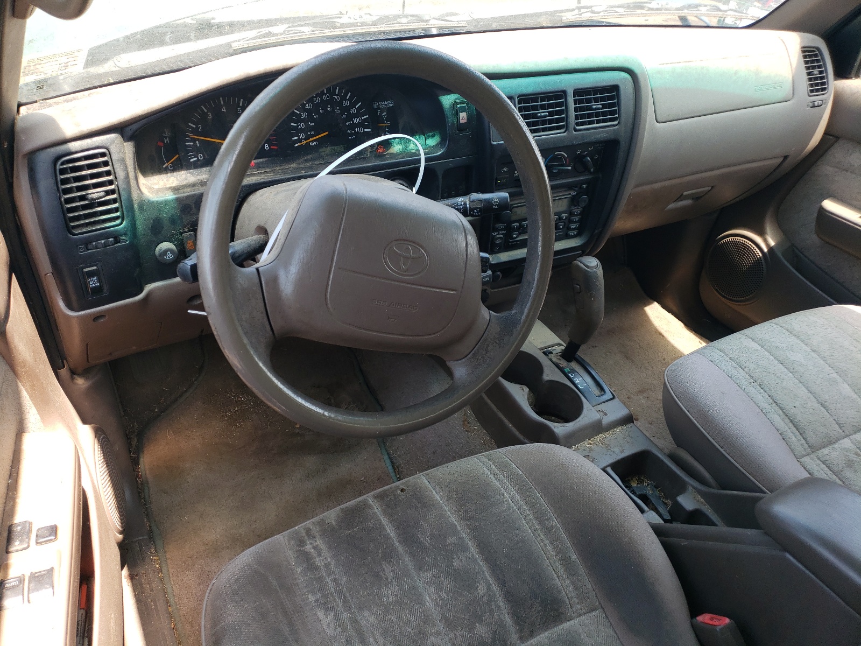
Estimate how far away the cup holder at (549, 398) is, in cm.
101.8
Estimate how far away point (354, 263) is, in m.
0.601
